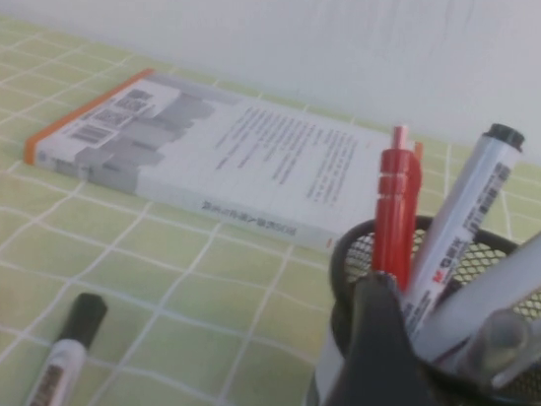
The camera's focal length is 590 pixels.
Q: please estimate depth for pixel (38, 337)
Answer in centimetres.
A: 27.0 centimetres.
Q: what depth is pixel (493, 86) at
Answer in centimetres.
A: 54.8 centimetres.
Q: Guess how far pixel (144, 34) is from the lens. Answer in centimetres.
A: 62.0 centimetres.
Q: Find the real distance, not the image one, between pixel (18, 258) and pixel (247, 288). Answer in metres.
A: 0.122 metres.
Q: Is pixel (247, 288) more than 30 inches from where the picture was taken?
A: No.
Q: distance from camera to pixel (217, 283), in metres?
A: 0.325 metres.
